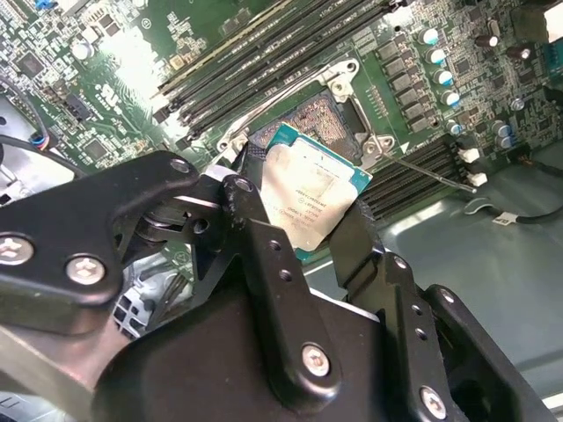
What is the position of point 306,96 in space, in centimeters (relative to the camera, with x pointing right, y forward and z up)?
(1.6, 21.7, 7.0)

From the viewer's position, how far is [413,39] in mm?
203

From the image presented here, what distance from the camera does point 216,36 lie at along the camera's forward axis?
20.0cm

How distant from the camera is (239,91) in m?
0.21

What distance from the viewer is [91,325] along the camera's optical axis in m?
0.06

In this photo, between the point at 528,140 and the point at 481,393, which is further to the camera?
the point at 528,140

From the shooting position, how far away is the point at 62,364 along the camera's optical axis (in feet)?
0.18

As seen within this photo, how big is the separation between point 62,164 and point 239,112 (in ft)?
0.40

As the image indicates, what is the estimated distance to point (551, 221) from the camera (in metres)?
0.20

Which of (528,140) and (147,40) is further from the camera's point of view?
(528,140)

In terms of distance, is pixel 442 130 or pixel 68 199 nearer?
pixel 68 199

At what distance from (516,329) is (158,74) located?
0.24m

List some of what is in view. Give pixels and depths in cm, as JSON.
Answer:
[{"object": "cpu", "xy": [318, 189], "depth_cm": 14.9}]

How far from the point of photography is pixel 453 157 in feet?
0.77

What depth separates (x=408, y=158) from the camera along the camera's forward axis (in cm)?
23.9

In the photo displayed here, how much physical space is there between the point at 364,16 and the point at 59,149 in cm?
21.1

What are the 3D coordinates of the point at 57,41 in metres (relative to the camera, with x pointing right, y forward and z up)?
(-0.129, 0.199, 0.097)

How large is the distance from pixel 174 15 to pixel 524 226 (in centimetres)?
24.0
